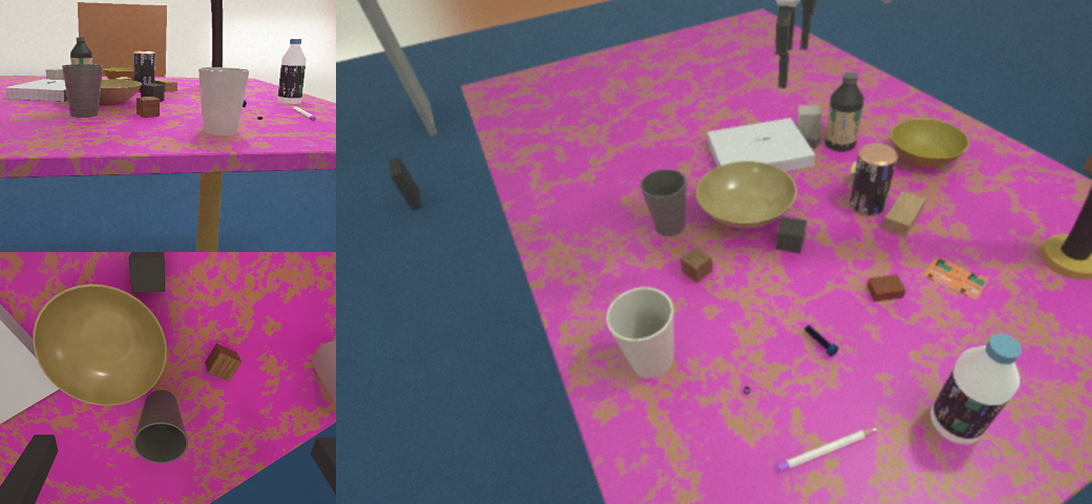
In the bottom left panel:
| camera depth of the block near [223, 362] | 44 centimeters |
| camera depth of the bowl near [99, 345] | 46 centimeters |
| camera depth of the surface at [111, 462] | 60 centimeters |
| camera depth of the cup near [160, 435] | 50 centimeters |
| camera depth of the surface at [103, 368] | 48 centimeters |
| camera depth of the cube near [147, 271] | 37 centimeters |
